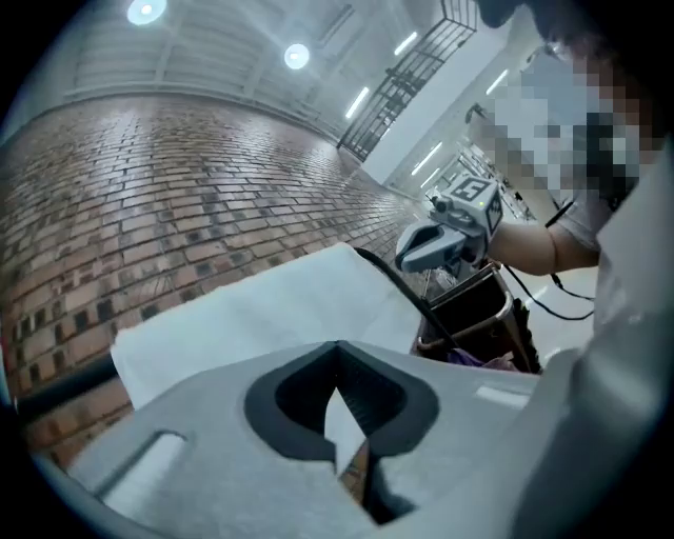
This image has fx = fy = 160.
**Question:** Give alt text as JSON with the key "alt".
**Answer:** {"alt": "Fisheye view past a grey gripper towards a white sheet, a brick wall and a person holding another gripper"}

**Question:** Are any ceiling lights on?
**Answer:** Yes, several ceiling lights are on.

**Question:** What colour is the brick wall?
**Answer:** Reddish brown

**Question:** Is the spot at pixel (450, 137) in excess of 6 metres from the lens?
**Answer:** No.

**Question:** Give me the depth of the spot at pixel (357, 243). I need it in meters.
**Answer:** 0.893 metres.

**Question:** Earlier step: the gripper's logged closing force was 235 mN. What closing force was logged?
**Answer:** The logged closing force was 235 mN.

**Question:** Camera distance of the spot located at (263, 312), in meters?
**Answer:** 0.170 metres.

